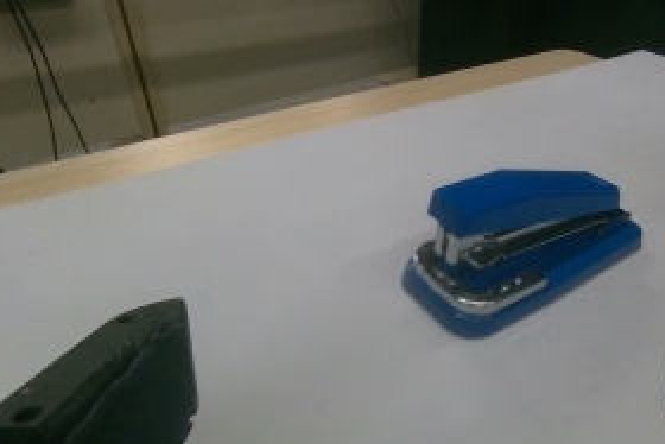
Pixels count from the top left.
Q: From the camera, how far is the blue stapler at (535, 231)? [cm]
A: 24.8 centimetres or so.
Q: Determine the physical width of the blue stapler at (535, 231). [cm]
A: Around 6.8 centimetres, I'd say.
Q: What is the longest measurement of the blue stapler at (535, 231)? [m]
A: Roughly 0.117 metres at its longest.
